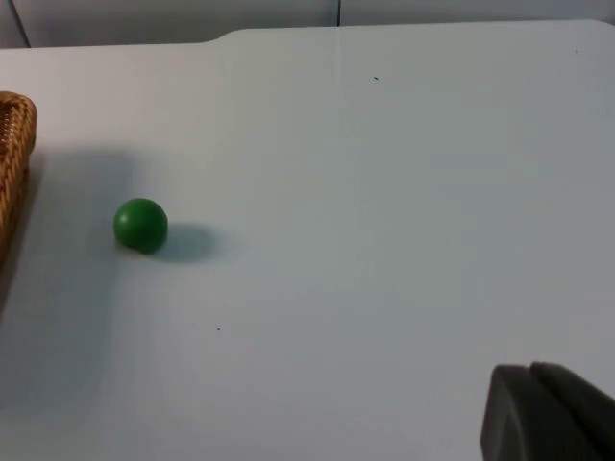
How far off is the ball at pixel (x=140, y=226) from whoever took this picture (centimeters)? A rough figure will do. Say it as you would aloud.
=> forty-six centimetres
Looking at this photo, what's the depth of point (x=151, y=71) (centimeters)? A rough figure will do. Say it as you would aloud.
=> sixty-seven centimetres
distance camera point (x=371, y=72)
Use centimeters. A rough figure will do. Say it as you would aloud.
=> sixty-eight centimetres
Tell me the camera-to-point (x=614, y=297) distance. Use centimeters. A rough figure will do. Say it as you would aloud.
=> forty-six centimetres
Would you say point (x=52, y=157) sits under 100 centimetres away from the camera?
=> yes
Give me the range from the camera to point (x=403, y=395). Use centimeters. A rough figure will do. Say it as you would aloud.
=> forty centimetres
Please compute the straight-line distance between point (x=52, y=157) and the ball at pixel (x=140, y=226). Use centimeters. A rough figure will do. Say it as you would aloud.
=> eighteen centimetres
